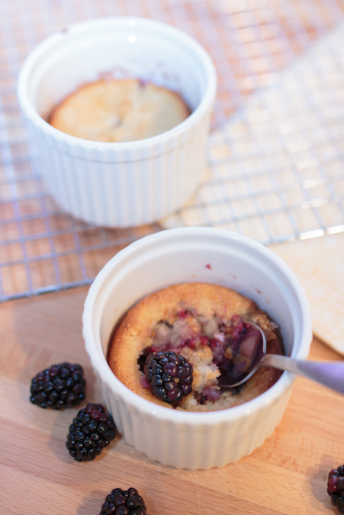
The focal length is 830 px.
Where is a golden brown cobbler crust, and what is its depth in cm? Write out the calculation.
Location: (169, 312)
Opposite edges: (113, 337), (281, 341)
Size in the image = sqrt((281 - 113)**2 + (341 - 337)**2) = 168 px
Real size ~ 7.4 cm
Distance = focal length * real size / size in the image = 830 * 7.4 / 168 = 36.6 cm
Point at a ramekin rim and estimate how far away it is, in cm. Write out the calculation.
Location: (183, 414)
Opposite edges: (86, 346), (309, 339)
Size in the image = sqrt((309 - 86)**2 + (346 - 339)**2) = 223 px
Real size ~ 8.4 cm
Distance = focal length * real size / size in the image = 830 * 8.4 / 223 = 31.3 cm
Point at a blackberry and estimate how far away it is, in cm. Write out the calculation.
Location: (90, 432)
Opposite edges: (76, 460), (103, 406)
Size in the image = sqrt((103 - 76)**2 + (460 - 406)**2) = 60 px
Real size ~ 2.5 cm
Distance = focal length * real size / size in the image = 830 * 2.5 / 60 = 34.6 cm
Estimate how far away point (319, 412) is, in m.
0.364
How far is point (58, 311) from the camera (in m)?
0.400
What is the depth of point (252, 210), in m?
0.441
